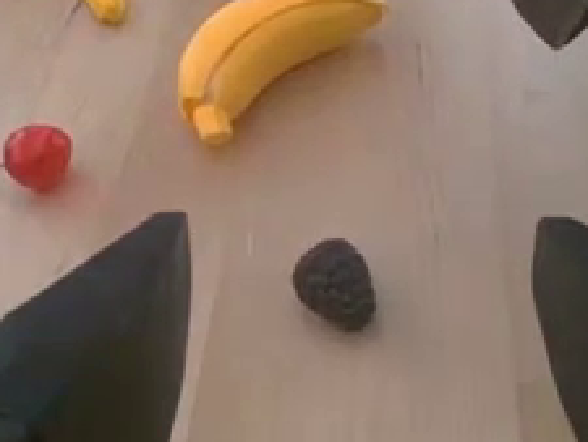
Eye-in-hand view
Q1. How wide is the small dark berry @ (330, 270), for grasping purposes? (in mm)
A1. 27 millimetres

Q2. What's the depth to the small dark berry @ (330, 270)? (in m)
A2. 0.258 metres

